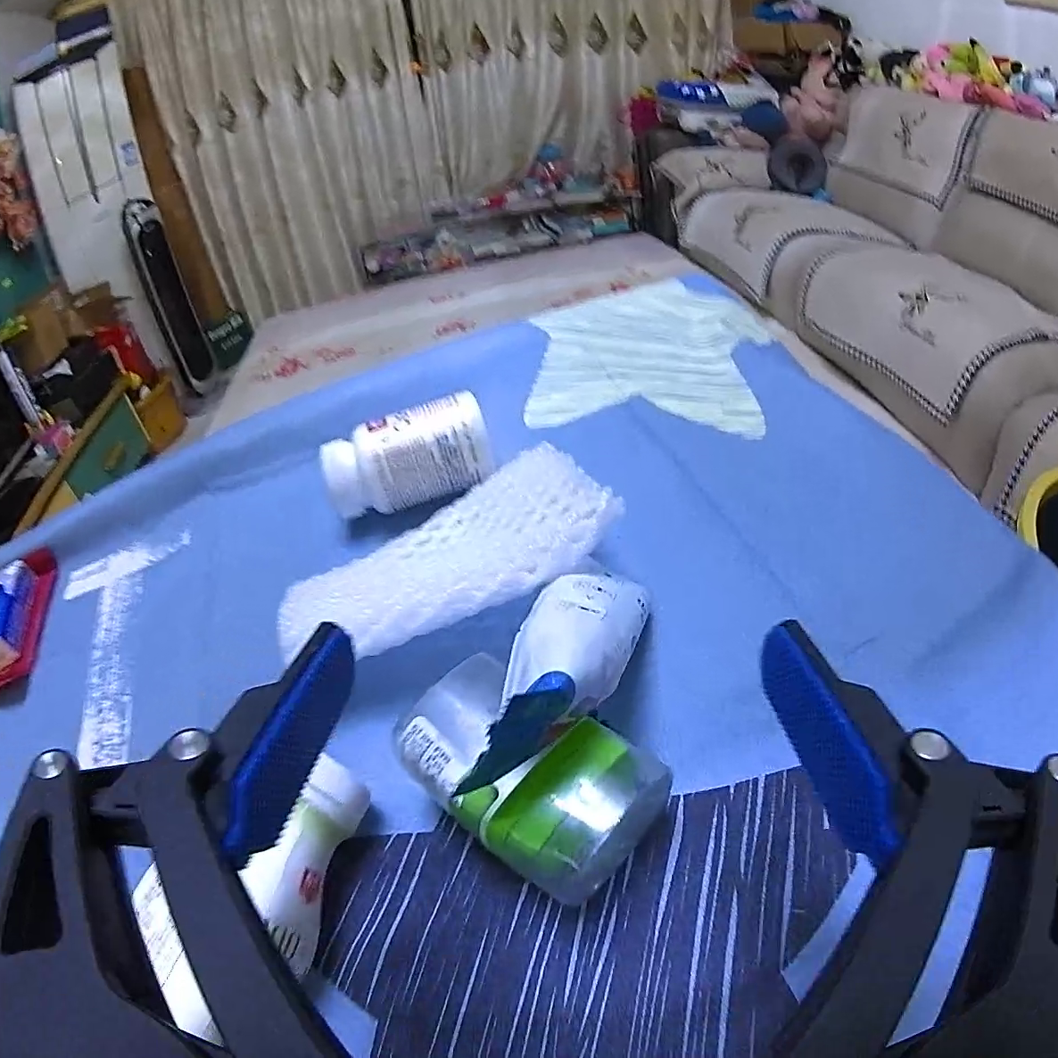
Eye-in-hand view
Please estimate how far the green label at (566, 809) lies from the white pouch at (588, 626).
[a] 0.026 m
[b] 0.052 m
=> b
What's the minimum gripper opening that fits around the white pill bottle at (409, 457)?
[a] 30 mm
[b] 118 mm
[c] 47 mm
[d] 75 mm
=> c
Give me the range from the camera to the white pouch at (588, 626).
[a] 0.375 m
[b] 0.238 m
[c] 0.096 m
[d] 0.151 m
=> d
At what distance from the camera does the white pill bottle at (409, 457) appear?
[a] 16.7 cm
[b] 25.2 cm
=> b
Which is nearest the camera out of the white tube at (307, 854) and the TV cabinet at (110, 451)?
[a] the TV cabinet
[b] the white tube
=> b
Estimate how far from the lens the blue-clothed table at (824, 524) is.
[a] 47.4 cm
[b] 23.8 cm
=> b
